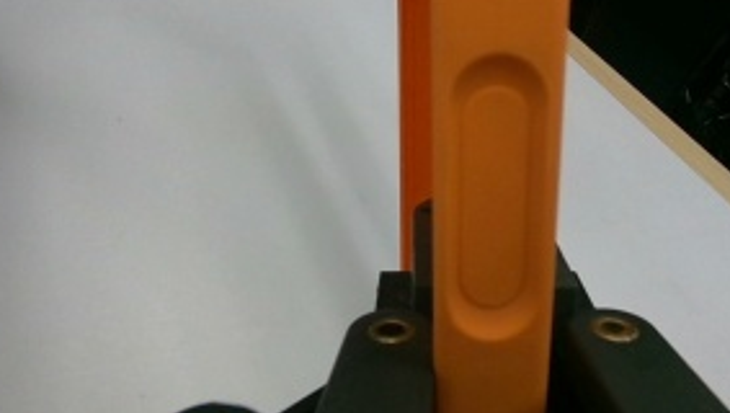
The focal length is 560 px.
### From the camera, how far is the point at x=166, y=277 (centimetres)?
approximately 23.5 centimetres

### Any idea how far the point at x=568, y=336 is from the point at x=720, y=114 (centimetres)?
approximately 210.0 centimetres

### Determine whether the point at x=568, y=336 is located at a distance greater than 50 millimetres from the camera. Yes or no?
yes

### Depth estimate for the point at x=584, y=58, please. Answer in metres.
approximately 0.596 metres

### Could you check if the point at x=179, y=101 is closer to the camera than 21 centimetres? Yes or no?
no

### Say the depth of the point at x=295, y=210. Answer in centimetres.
approximately 28.2 centimetres

